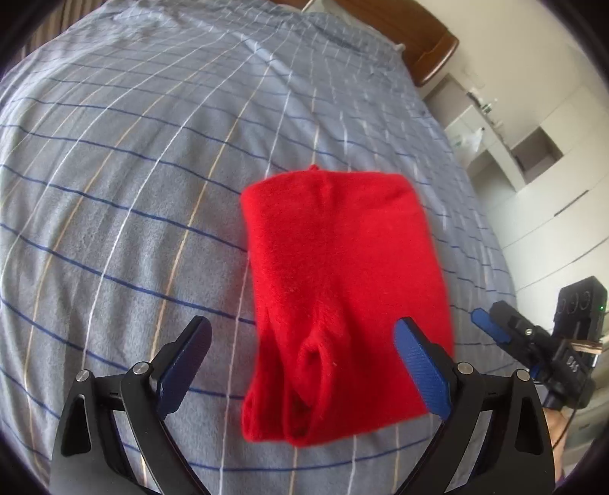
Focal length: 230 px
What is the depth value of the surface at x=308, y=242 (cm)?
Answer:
About 16.2 cm
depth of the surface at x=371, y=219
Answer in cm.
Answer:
About 19.7 cm
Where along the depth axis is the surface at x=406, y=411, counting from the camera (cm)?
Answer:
About 12.5 cm
